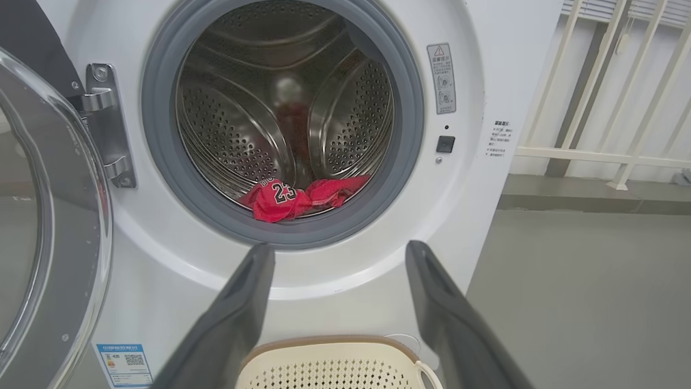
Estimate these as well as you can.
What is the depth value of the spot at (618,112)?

About 152.9 centimetres from the camera.

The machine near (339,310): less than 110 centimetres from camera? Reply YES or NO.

YES

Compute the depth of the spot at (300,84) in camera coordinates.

Approximately 75.3 centimetres.

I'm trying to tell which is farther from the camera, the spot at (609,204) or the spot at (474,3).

The spot at (609,204) is deeper.

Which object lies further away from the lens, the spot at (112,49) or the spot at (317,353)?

I'd go with the spot at (317,353).

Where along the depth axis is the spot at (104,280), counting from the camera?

26.0 centimetres.

